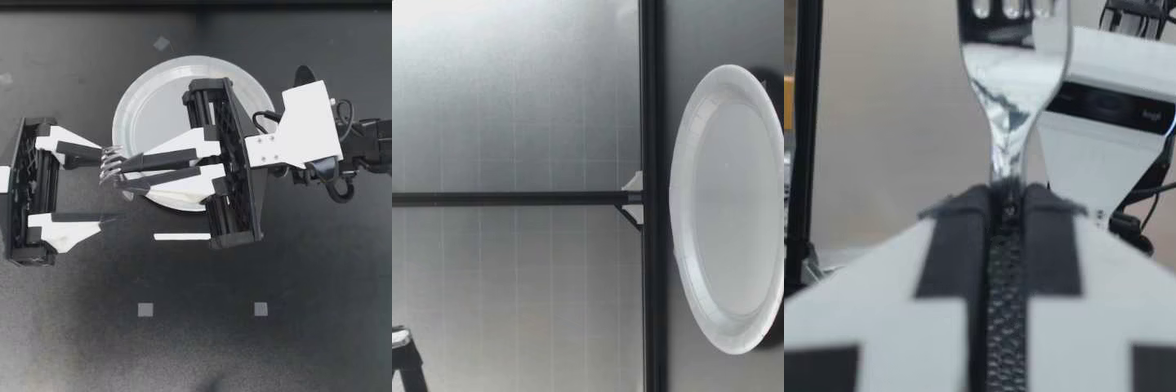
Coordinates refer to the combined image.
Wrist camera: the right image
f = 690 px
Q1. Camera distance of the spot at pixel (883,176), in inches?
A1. The depth is 31.2 in.

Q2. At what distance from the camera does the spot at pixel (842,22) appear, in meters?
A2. 0.722 m from the camera.

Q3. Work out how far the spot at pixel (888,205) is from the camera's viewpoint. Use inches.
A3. The depth is 31.7 in.

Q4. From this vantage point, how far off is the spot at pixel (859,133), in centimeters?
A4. That's 76.8 cm.

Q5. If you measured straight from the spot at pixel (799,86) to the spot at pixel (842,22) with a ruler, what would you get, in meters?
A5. That's roughly 0.081 m.

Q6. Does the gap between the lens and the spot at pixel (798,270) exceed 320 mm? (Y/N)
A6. Y

